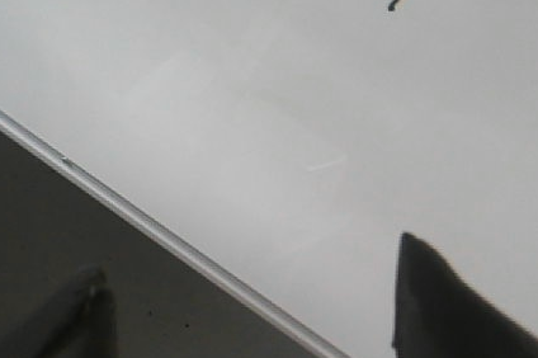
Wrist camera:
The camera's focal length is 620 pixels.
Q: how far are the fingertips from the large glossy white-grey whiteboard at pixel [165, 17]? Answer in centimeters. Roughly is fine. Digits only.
32
